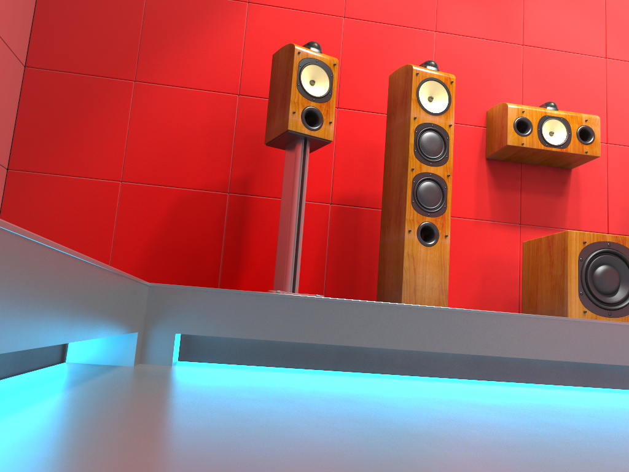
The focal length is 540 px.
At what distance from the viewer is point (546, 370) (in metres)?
2.11

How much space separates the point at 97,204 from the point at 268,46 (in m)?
1.15

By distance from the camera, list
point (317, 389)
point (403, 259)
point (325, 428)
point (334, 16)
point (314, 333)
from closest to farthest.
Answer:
1. point (325, 428)
2. point (317, 389)
3. point (314, 333)
4. point (403, 259)
5. point (334, 16)

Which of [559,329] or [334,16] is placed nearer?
[559,329]

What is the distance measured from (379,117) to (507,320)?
4.31 ft

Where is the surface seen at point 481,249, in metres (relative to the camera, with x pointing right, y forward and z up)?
(0.85, 2.77, -0.07)

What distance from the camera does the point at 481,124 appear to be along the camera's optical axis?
2.87 meters

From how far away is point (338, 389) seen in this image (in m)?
1.41

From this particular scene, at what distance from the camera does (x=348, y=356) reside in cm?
200

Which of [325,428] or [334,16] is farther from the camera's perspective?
[334,16]

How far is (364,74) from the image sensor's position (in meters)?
2.81

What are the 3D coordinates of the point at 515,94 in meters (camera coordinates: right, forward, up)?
(1.08, 2.93, 0.76)

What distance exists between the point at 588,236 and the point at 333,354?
114 cm

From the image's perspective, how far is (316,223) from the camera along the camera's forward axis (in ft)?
8.73

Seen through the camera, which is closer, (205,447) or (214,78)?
(205,447)

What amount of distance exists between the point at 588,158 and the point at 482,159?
509 mm

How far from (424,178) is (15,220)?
181 cm

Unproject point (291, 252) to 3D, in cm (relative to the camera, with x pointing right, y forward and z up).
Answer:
(-9, 210, -6)

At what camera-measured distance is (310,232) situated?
265 cm

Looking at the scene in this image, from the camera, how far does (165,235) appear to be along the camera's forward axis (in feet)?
8.35

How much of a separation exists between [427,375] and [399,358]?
0.12 metres

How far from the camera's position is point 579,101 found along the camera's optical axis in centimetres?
298

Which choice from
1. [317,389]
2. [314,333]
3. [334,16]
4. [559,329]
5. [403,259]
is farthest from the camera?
[334,16]
